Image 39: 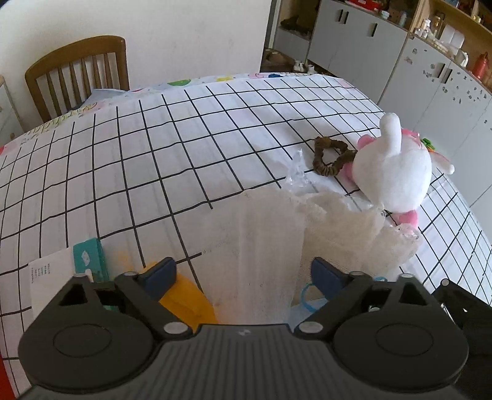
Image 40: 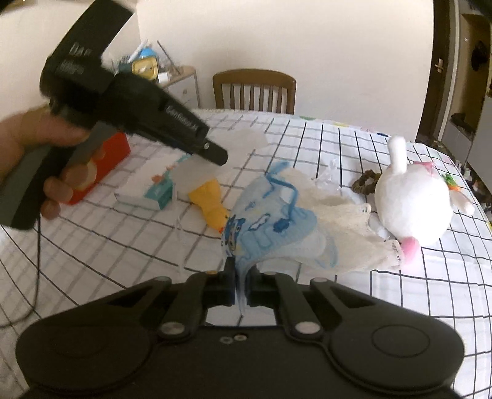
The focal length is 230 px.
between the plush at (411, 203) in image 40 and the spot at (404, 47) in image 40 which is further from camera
The spot at (404, 47) in image 40
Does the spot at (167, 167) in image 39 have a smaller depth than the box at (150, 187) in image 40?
Yes
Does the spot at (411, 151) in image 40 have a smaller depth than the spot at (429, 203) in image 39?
No
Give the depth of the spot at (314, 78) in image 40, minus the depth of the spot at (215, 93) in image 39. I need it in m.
0.645 metres
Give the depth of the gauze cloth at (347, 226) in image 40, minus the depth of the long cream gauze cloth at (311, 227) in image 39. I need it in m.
0.031 metres
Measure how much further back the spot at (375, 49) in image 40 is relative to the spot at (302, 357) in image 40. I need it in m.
0.725 metres
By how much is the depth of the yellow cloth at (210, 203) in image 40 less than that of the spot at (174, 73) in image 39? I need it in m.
0.670 metres
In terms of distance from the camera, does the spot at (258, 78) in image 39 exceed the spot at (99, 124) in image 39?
Yes
